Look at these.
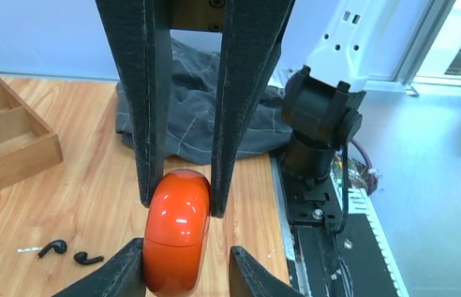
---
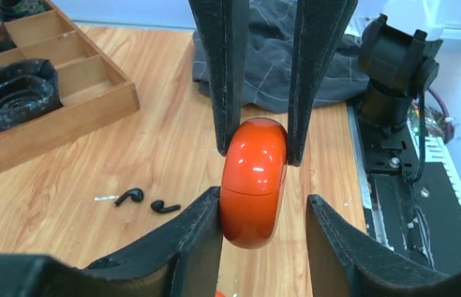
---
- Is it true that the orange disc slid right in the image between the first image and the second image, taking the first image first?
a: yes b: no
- a
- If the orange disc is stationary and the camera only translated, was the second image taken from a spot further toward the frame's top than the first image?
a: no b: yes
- a
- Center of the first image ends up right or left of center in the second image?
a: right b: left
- a
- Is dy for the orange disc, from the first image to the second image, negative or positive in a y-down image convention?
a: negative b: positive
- a
